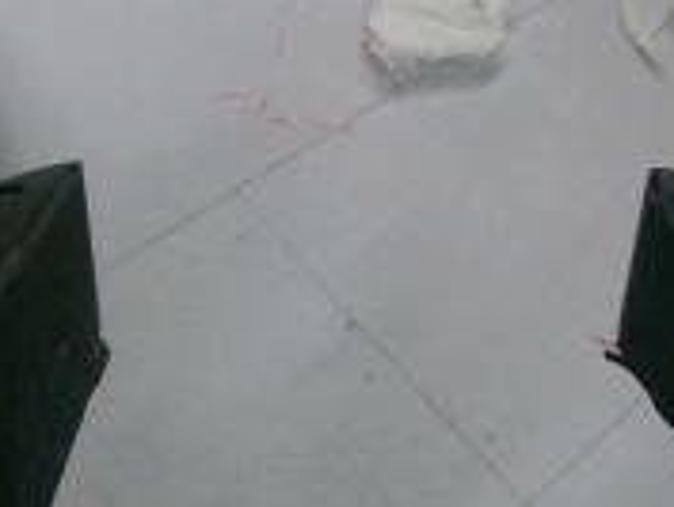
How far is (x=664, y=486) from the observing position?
161mm

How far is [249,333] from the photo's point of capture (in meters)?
0.172

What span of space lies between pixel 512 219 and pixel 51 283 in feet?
0.406

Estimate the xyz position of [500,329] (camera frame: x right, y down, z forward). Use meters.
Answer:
(0.035, 0.016, 0.177)

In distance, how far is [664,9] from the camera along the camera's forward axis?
0.760 feet

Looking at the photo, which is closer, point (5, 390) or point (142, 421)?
point (5, 390)

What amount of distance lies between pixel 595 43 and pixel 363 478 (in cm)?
13.5

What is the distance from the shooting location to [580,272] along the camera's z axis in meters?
0.186

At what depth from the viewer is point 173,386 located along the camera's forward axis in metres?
0.164

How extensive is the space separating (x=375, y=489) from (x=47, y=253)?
0.088 meters

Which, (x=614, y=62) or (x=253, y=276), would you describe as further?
(x=614, y=62)

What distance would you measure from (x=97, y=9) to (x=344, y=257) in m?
0.099

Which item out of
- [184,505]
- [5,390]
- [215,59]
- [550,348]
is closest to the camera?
[5,390]

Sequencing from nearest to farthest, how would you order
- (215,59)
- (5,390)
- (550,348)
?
1. (5,390)
2. (550,348)
3. (215,59)

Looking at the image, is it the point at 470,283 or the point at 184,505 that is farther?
the point at 470,283

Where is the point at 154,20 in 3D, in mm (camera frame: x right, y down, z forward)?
(-48, -61, 219)

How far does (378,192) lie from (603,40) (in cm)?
8.1

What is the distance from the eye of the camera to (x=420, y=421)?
16.4cm

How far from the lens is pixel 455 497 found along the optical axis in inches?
6.15

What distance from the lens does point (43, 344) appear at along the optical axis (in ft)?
0.293

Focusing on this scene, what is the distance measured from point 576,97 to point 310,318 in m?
0.093

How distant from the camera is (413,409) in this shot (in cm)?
16.5

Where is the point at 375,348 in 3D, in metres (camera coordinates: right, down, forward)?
(0.008, 0.020, 0.172)
